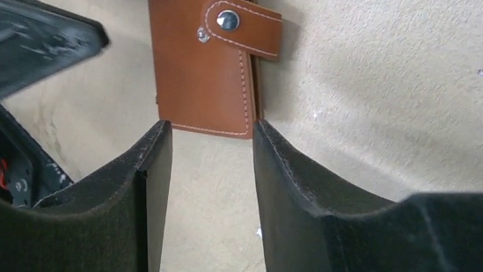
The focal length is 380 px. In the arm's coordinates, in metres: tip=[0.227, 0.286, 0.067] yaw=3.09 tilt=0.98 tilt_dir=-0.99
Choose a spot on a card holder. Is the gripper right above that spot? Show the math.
Card holder: at (201, 37)
Going straight down, the gripper lands at: (287, 105)
Error right in the picture: about -0.036 m
Error up in the picture: about 0.033 m
Picture right, in the arm's axes = (cos(yaw), sin(yaw)) = (cos(3.09), sin(3.09)) = (-0.999, 0.052)
Picture up, in the arm's axes = (-sin(yaw), cos(yaw)) = (-0.052, -0.999)
Move = error right * picture right + error up * picture up = -0.036 * (-0.999, 0.052) + 0.033 * (-0.052, -0.999) = (0.034, -0.035) m
Goal = tip + move = (0.227, 0.286) + (0.034, -0.035) = (0.261, 0.251) m
Length of the move = sqrt(0.034^2 + (-0.035)^2) = 0.049 m
Lined up (within 0.02 m)? 0.049 >= 0.02, so no
